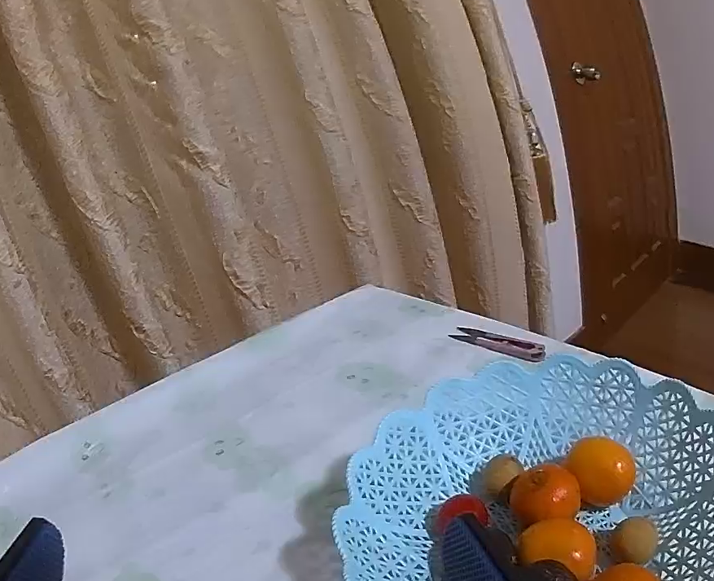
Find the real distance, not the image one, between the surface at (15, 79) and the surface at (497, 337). approx. 67.8 centimeters
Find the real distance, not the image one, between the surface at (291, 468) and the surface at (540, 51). approx. 138.5 centimeters
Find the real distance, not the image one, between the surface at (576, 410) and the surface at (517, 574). approx. 23.3 centimeters
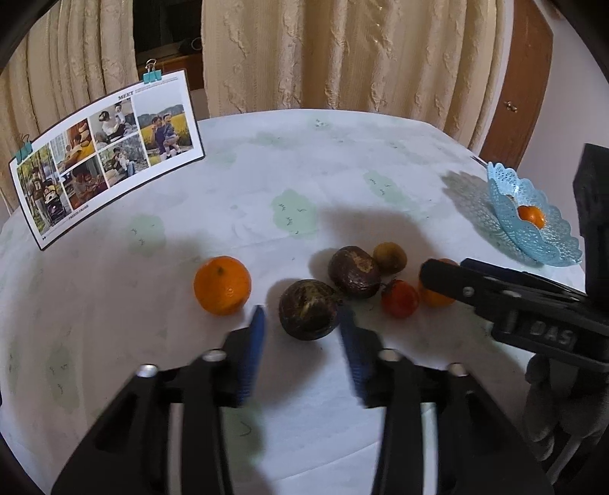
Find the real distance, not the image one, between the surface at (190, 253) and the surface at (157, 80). approx. 24.9 centimeters
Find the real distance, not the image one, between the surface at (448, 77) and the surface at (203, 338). approx. 104.5 centimeters
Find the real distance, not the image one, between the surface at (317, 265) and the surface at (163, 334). approx. 13.0 centimeters
